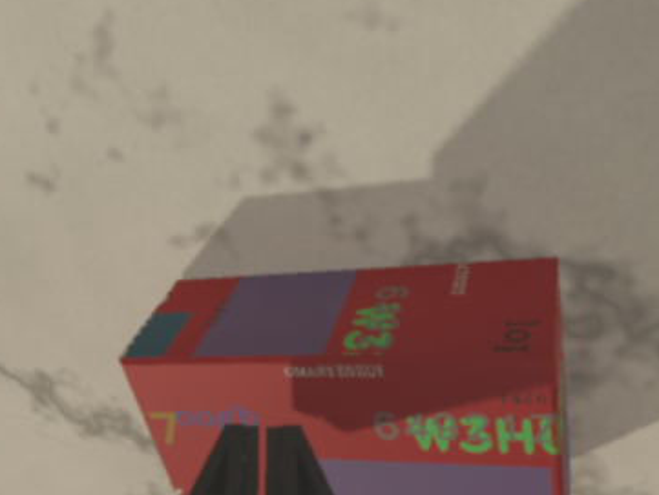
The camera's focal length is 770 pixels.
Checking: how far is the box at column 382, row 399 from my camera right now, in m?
about 0.104 m
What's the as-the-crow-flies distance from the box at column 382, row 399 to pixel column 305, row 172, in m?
about 0.036 m
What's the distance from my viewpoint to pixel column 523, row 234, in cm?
about 11.4 cm
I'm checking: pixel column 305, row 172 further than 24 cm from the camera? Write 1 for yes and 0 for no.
0
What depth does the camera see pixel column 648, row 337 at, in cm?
about 11.8 cm
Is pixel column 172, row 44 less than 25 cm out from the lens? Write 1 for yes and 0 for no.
1
